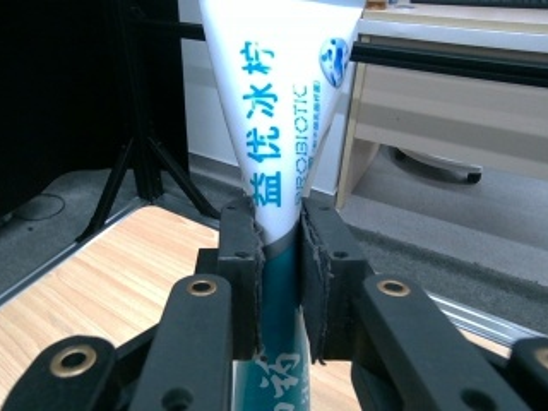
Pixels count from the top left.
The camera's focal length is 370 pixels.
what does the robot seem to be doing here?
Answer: it's gripping a toothpaste tube above a wooden table.
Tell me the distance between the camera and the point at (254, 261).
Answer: 7.7 cm
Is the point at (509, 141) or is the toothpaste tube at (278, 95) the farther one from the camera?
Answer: The point at (509, 141)
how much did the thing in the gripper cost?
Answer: can't tell from the photo
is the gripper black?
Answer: yes, it's black
